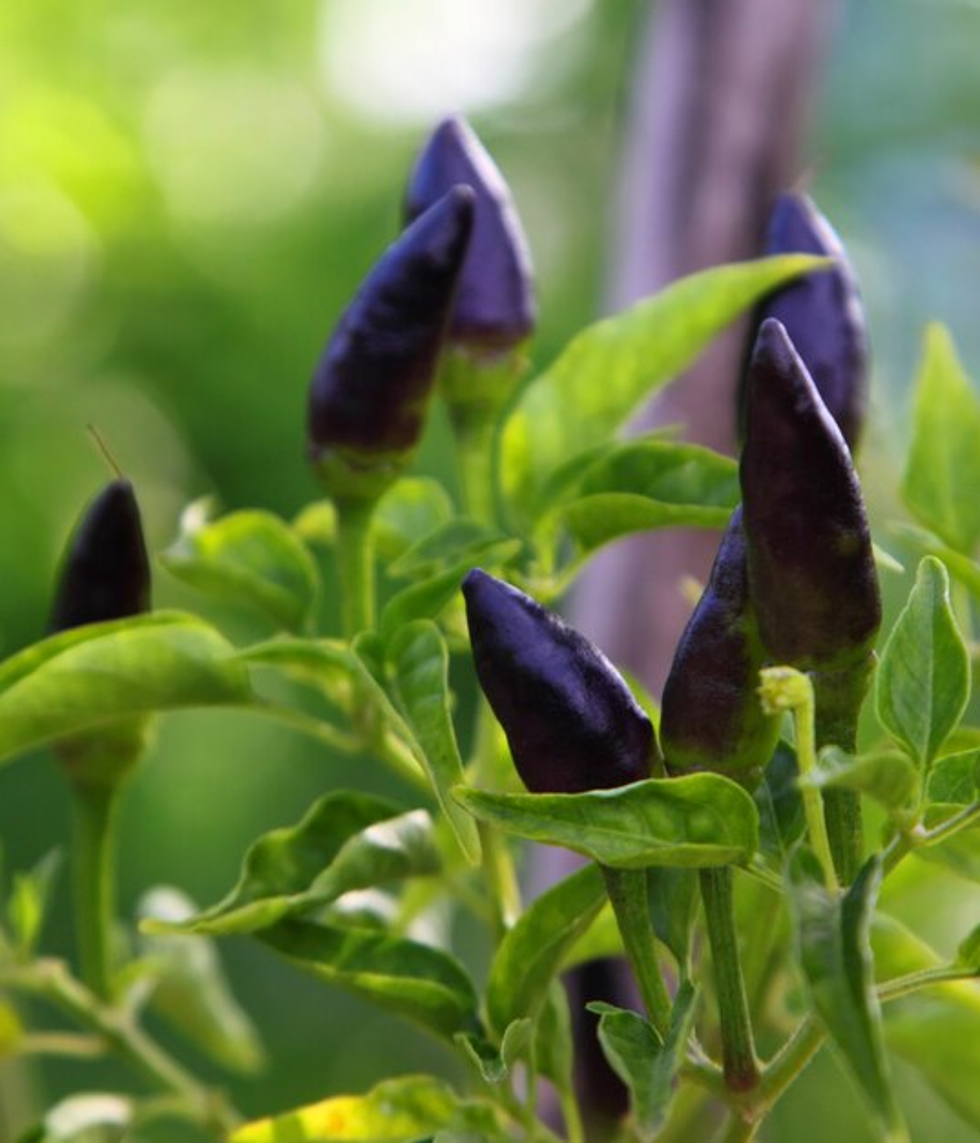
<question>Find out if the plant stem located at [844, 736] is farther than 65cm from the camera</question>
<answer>no</answer>
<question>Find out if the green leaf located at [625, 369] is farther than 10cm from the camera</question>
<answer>yes</answer>
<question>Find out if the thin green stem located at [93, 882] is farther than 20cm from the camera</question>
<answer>yes</answer>
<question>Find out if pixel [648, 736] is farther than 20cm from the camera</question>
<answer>yes</answer>
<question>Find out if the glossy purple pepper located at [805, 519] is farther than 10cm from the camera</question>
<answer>yes</answer>
